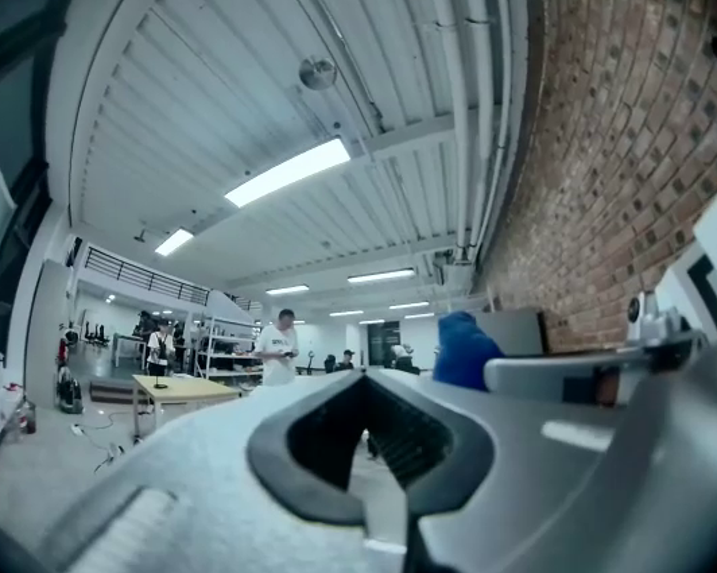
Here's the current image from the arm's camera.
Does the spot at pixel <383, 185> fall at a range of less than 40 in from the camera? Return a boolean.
false
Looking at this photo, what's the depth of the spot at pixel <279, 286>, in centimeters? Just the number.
432.2
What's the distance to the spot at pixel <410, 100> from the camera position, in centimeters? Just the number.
106.5
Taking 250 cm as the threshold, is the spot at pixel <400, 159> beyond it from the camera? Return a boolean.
false
